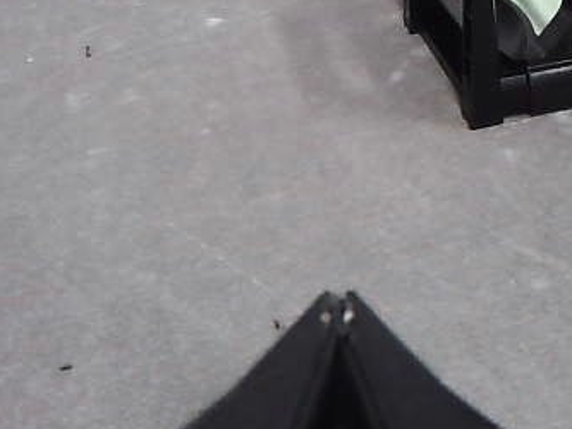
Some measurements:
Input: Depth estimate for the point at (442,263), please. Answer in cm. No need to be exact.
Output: 29 cm
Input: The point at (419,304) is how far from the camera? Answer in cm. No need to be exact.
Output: 28 cm
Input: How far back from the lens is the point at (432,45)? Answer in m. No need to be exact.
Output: 0.41 m
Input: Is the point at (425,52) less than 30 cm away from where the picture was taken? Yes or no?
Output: No
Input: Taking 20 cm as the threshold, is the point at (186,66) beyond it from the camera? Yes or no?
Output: Yes
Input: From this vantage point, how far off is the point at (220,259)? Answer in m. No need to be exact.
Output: 0.31 m
